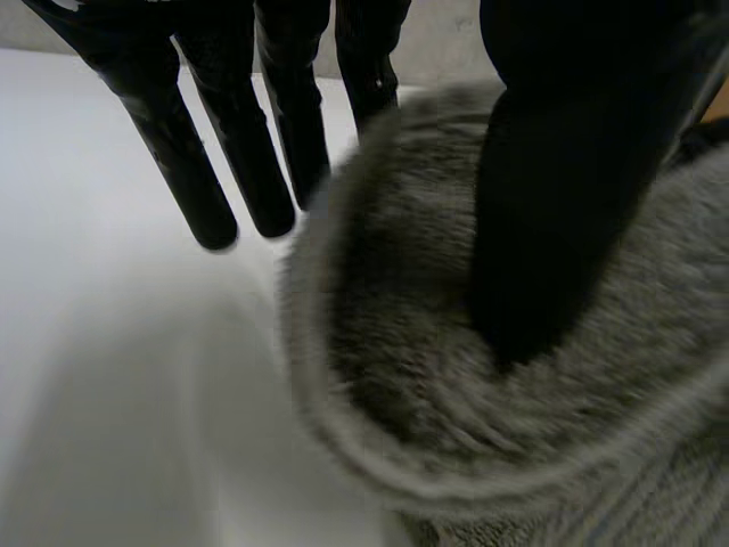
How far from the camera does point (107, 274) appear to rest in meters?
0.244

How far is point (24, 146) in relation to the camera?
12.92 inches

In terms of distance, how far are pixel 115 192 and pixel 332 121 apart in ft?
0.956

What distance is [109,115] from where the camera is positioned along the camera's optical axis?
40.7 centimetres

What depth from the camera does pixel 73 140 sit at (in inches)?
13.85

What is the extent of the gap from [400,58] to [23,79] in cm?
50.3

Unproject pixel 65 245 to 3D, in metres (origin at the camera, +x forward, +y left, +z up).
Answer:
(0.251, 0.170, 0.018)

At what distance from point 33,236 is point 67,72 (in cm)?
33.8

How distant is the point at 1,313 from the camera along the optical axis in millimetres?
211

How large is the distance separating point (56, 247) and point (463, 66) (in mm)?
713

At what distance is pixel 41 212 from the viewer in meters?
0.268

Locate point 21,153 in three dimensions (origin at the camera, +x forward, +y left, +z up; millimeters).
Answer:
(319, 248, 89)

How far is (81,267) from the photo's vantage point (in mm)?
242

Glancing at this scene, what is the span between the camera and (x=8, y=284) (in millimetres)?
223

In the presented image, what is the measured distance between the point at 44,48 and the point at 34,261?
43.2cm

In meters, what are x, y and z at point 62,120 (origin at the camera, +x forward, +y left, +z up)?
(0.380, 0.261, 0.135)

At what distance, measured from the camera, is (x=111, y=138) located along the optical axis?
36.9 cm
